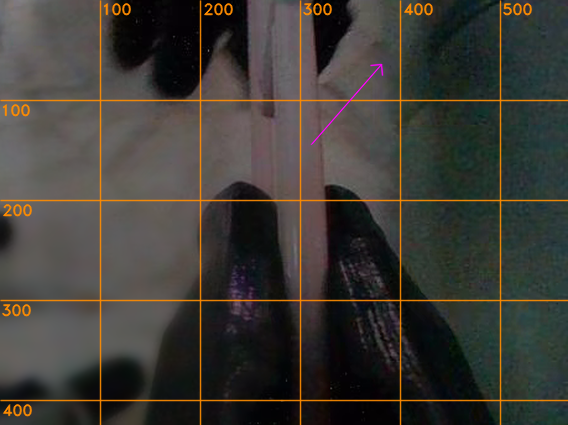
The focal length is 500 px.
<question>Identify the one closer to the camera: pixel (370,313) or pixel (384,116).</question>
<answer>pixel (370,313)</answer>
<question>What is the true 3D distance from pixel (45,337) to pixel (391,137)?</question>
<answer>approx. 61 centimeters</answer>
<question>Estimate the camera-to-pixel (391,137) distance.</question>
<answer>approx. 85 centimeters</answer>
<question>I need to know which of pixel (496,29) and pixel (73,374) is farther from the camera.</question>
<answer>pixel (73,374)</answer>
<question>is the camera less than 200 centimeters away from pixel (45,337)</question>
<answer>yes</answer>
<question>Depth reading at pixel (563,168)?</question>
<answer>approx. 42 centimeters</answer>
